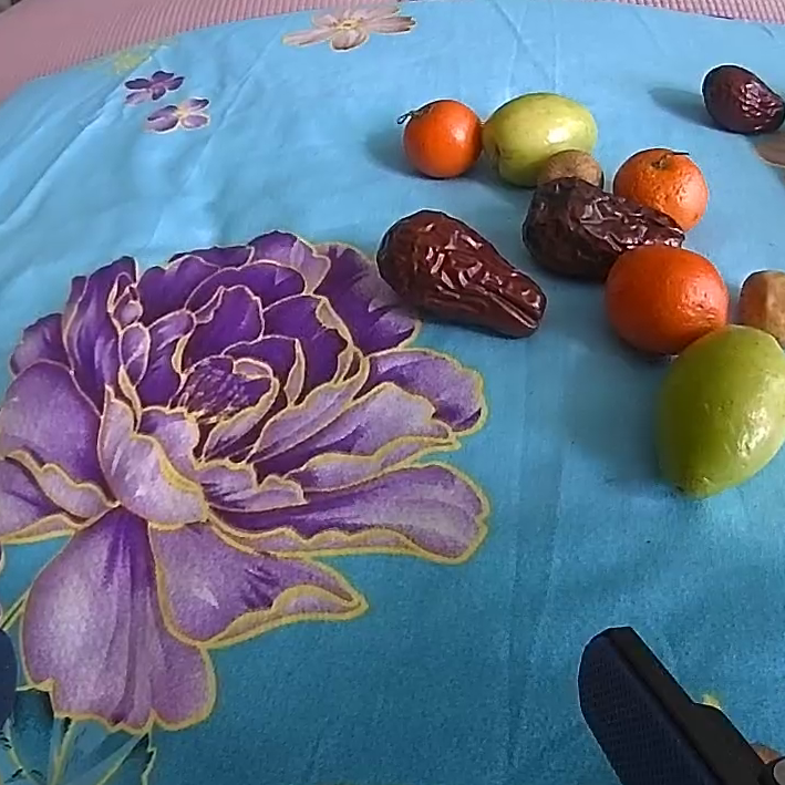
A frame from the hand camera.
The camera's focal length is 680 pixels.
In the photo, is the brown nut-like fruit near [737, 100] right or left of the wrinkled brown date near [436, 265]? Right.
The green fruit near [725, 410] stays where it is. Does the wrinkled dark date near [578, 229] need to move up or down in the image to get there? Down.
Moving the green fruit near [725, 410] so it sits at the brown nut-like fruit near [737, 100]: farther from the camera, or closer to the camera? Farther.
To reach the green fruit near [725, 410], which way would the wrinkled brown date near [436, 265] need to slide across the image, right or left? Right.
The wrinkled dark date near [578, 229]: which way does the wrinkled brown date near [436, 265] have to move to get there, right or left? Right.
